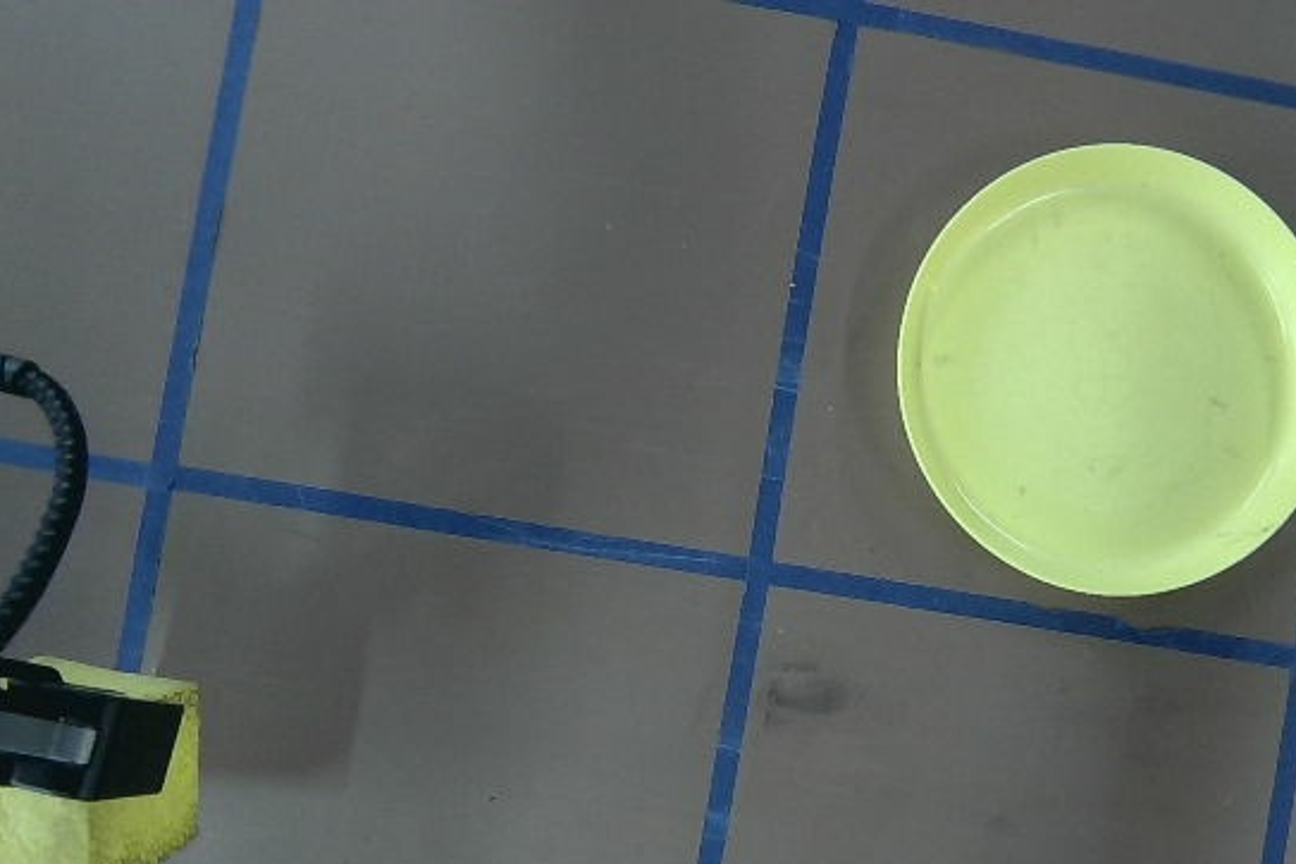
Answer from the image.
Prompt: Grasp planning: width of the yellow plate, in centimetres?
Response: 18.4

Prompt: How far off is the yellow plate from whoever took this picture, in centimetres?
Response: 46.5

Prompt: What distance is there between the yellow plate near (1118,347) and the yellow block near (68,853), in centimetres?
Response: 41.7

Prompt: Work out how far the yellow block is from the camera's viewpoint. Use centimetres.
Response: 31.2

